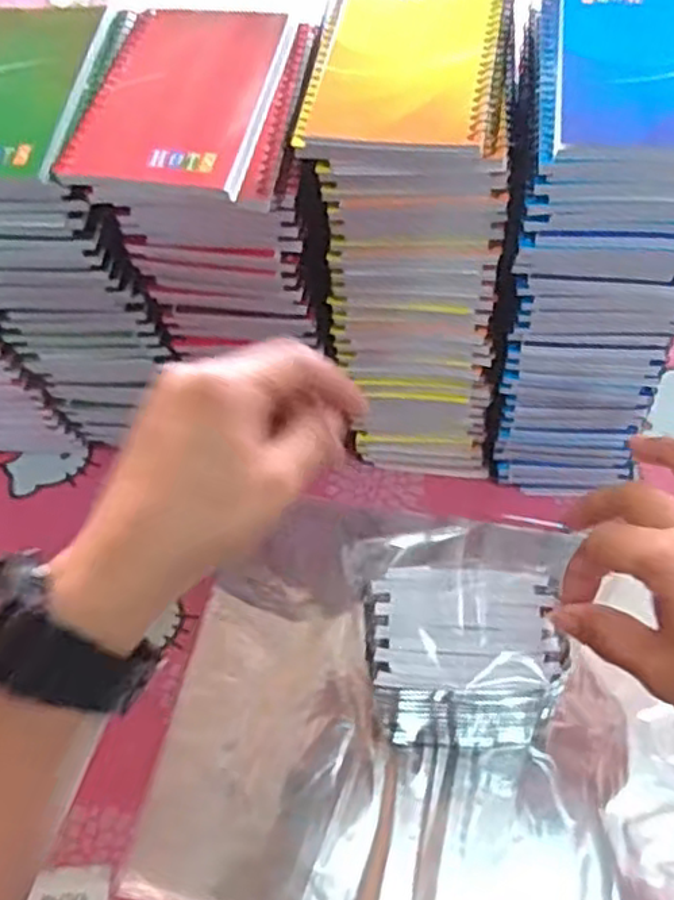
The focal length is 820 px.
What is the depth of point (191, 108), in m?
0.40
